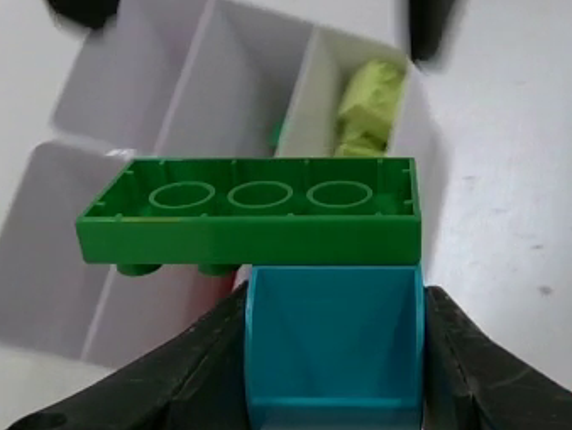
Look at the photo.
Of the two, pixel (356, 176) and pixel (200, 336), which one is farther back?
pixel (356, 176)
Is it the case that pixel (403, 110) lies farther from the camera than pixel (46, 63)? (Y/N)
N
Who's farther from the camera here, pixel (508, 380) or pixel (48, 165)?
pixel (48, 165)
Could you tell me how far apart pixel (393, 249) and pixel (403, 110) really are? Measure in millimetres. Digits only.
225
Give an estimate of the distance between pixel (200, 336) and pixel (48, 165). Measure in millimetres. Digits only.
234
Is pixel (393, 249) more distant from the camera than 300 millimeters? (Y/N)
N
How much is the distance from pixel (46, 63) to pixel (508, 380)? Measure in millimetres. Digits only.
524
